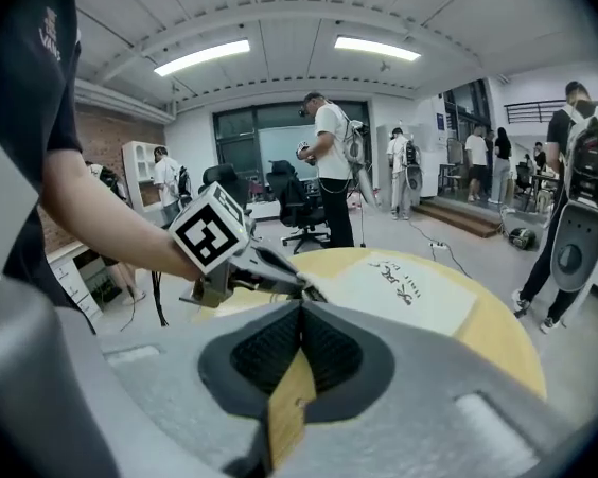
I want the depth gap: how far behind the surface at x=203, y=86 is the surface at x=234, y=90? Answer: About 0.35 meters.
Between the surface at x=211, y=103 and the surface at x=364, y=90, how far is it? Answer: About 3.25 meters.
distance from camera to the surface at x=258, y=230? Answer: About 3.09 meters.
Need depth of the surface at x=364, y=90 from the camera. Answer: About 2.45 meters.
What's the range from the camera to the surface at x=406, y=227? Answer: About 2.42 meters.
